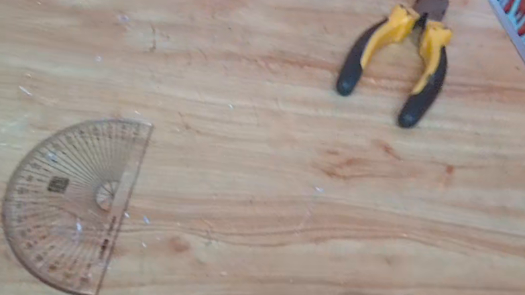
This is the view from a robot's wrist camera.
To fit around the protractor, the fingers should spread 2 in.
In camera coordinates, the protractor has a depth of 9 in.
